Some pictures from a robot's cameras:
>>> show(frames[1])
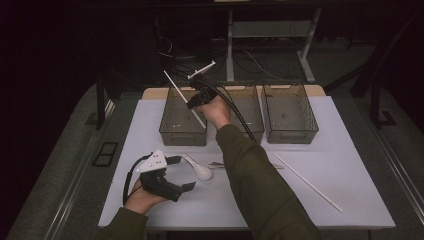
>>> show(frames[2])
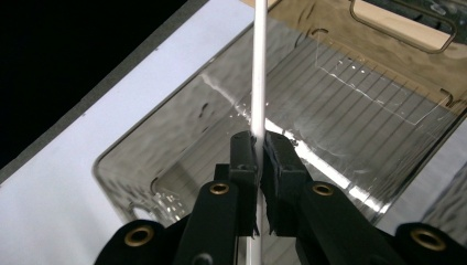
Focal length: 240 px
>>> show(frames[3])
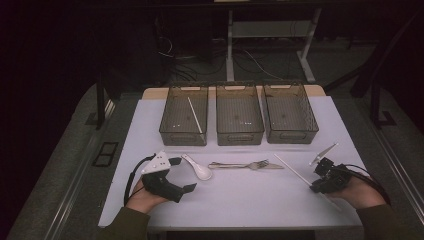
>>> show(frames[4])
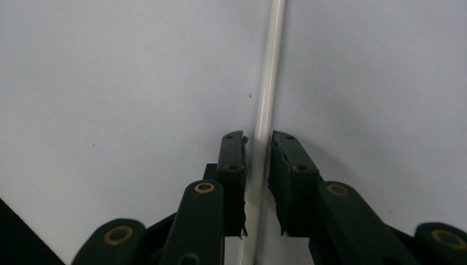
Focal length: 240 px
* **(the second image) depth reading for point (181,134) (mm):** 227
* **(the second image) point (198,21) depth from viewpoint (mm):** 319
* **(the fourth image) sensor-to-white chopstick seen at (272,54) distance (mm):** 108
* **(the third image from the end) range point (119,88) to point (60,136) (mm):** 94
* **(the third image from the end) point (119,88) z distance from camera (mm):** 307
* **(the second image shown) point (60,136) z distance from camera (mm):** 299
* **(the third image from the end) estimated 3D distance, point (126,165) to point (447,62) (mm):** 276
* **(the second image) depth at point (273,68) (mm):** 261
